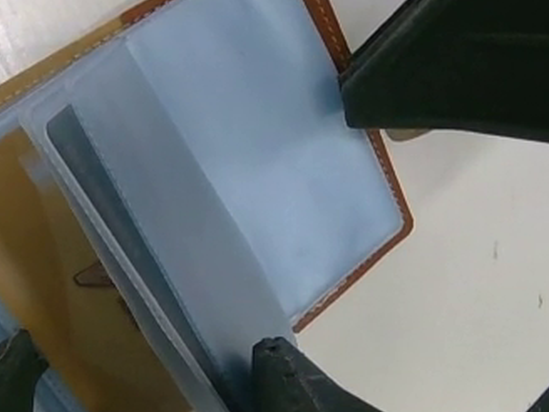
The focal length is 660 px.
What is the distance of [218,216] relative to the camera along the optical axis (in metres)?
0.157

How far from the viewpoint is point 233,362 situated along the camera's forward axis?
0.144 meters

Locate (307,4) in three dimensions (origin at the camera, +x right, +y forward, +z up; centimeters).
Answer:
(0.9, 20.1, 5.8)

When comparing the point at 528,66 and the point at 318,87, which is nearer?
the point at 528,66

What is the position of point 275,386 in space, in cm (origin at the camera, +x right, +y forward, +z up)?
(0.0, 11.7, -3.2)

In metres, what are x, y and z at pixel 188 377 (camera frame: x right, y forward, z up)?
(-0.018, 0.133, -0.036)

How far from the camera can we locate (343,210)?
0.645 feet

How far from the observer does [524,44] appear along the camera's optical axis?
0.151 metres

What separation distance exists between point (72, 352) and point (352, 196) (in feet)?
0.311

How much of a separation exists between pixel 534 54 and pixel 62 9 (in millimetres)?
108

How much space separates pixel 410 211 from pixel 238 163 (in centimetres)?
8.0

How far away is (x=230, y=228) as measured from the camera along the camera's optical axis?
162mm

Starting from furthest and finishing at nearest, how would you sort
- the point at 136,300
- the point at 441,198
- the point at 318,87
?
1. the point at 441,198
2. the point at 318,87
3. the point at 136,300

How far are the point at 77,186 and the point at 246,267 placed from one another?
5.5cm

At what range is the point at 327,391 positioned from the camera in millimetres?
106

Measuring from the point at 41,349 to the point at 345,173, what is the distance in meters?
0.101

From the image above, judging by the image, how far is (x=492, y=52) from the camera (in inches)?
6.09

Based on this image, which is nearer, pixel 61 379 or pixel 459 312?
pixel 61 379

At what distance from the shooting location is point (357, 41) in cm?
21.8

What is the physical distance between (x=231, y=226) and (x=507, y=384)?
158mm

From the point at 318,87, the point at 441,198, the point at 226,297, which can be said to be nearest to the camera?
the point at 226,297

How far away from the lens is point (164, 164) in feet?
0.472

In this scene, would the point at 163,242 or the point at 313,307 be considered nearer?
the point at 163,242
